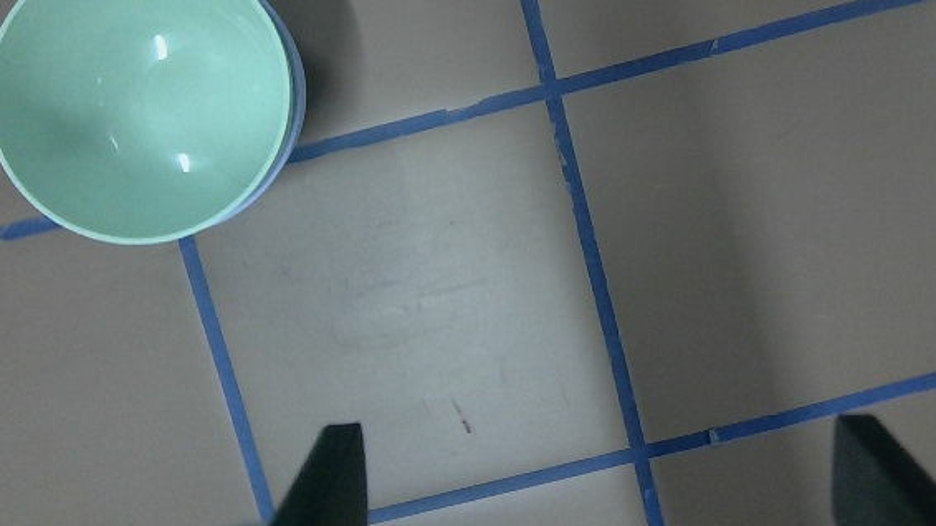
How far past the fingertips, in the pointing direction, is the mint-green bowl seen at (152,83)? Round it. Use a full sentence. Ignoring sideways offset, the mint-green bowl is ahead of the fingertips along the gripper's axis by 30 cm.
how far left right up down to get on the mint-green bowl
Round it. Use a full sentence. The alignment correction needed for the mint-green bowl in the gripper frame is 24 cm to the left and 7 cm up.
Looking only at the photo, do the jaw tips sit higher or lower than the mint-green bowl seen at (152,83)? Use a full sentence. In the photo, the jaw tips appear lower than the mint-green bowl seen at (152,83).
